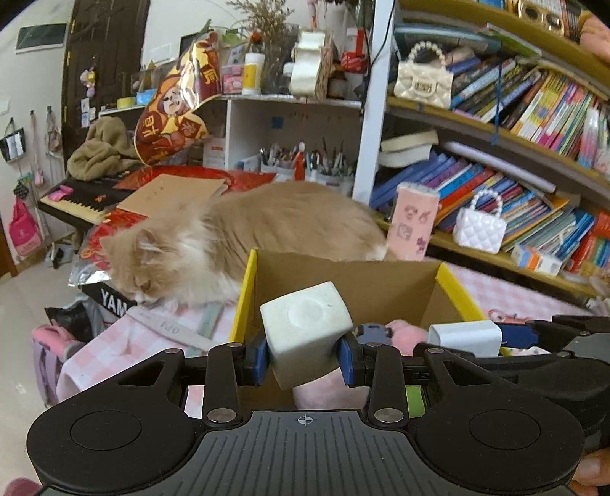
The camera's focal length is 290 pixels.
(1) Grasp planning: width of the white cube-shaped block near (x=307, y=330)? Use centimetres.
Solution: ~3.8 centimetres
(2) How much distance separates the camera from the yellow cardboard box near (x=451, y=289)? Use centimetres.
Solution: ~29.9 centimetres
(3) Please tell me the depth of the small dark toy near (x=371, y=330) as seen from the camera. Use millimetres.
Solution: ~314 millimetres
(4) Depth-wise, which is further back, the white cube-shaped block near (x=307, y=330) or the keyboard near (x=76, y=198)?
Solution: the keyboard
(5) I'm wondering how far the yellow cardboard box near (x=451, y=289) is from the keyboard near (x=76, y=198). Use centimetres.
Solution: ~101.9 centimetres
